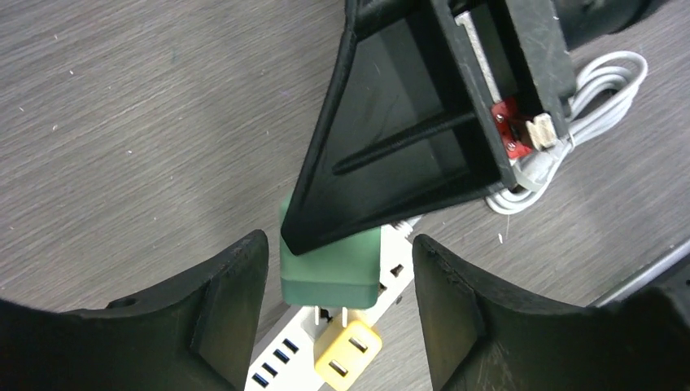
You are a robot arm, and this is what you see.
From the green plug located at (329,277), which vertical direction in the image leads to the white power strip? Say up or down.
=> down
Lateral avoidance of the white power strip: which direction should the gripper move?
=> right
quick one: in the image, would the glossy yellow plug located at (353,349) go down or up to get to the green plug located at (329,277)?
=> up
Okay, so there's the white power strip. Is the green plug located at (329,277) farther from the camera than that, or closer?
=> closer
